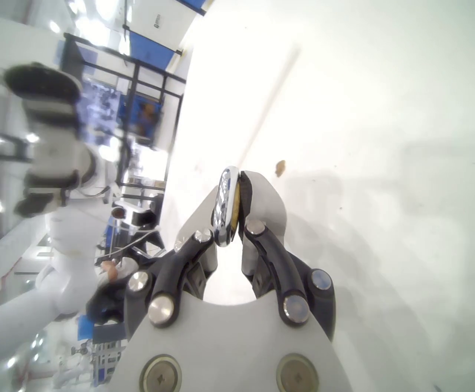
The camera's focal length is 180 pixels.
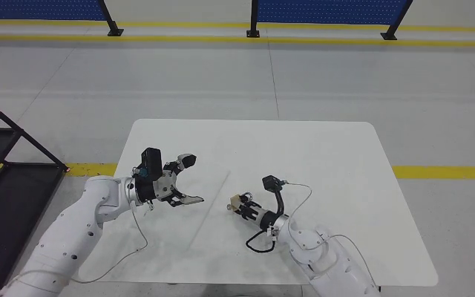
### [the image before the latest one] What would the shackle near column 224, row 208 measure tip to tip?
Approx. 4.4 centimeters

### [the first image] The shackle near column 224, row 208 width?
Approx. 1.3 centimeters

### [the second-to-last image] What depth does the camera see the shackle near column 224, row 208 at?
Approx. 9.2 centimeters

